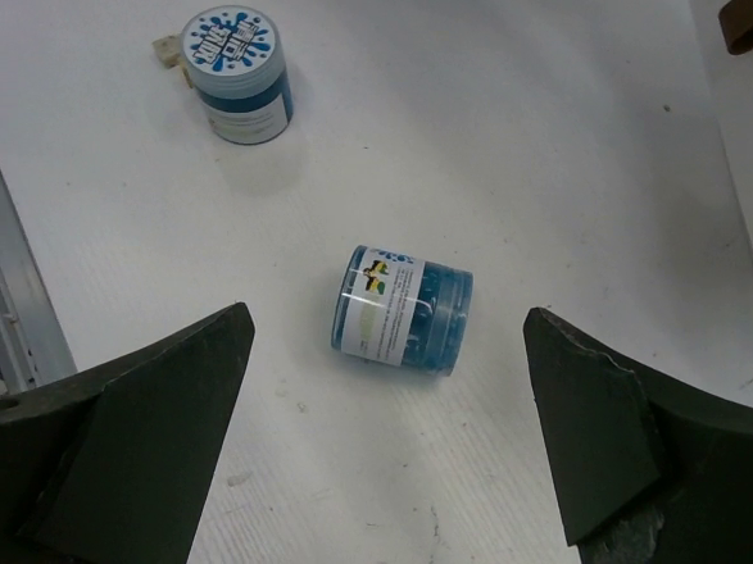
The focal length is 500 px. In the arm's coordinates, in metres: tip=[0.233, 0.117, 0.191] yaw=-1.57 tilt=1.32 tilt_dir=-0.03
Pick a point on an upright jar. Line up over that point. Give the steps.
Upright jar: at (237, 74)
Where the gripper would land: (368, 410)
Offset right in the picture ≈ -0.091 m
Offset up in the picture ≈ 0.190 m
Picture right, in the arm's axes = (cos(yaw), sin(yaw)) = (cos(-1.57), sin(-1.57)) = (0.001, -1.000)
Picture up, in the arm's axes = (-sin(yaw), cos(yaw)) = (1.000, 0.001)
Move = offset right × picture right + offset up × picture up = -0.091 × (0.001, -1.000) + 0.190 × (1.000, 0.001) = (0.190, 0.091) m
Target = tip + move = (0.233, 0.117) + (0.190, 0.091) = (0.423, 0.208) m
Distance to move = √(0.190² + 0.091²) = 0.211 m
Lined up before moving (within 0.02 m)? 0.211 ≥ 0.02, so no
